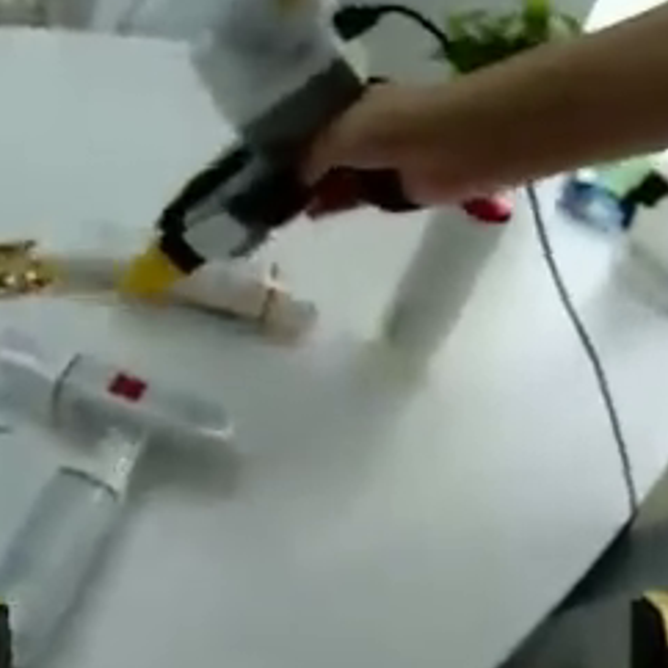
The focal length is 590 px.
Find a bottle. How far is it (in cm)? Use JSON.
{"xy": [462, 233], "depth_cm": 33.5}
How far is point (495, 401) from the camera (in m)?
0.408
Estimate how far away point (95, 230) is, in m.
0.408
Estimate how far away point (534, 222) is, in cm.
86.1
